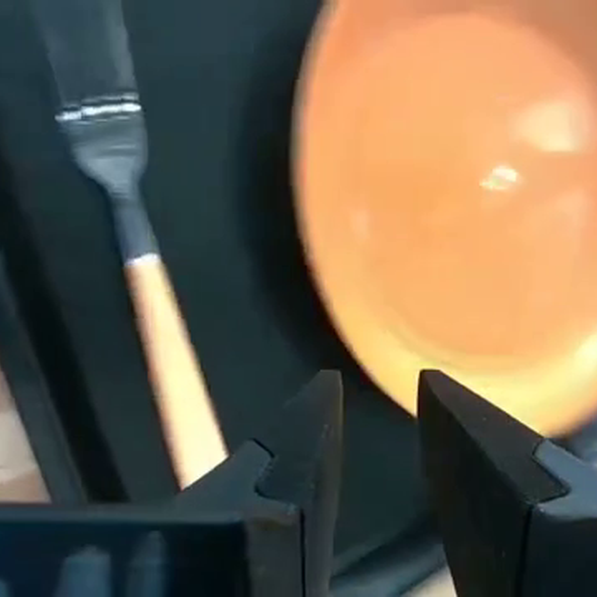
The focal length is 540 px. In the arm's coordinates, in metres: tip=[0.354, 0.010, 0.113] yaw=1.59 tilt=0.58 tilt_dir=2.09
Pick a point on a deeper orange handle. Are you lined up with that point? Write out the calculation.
Deeper orange handle: at (191, 431)
Spot straight below the gripper: (211, 330)
Error right in the picture ≈ -0.012 m
Error up in the picture ≈ -0.038 m
Picture right, in the arm's axes = (cos(yaw), sin(yaw)) = (cos(1.59), sin(1.59)) = (-0.019, 1.000)
Picture up, in the arm's axes = (-sin(yaw), cos(yaw)) = (-1.000, -0.019)
Move = error right · picture right + error up · picture up = -0.012 · (-0.019, 1.000) + (-0.038) · (-1.000, -0.019) = (0.038, -0.011) m
Target = tip + move = (0.354, 0.010) + (0.038, -0.011) = (0.392, -0.001) m
Length of the move = √(0.038² + (-0.011)²) = 0.040 m
Lined up (within 0.02 m)? 0.040 ≥ 0.02, so no
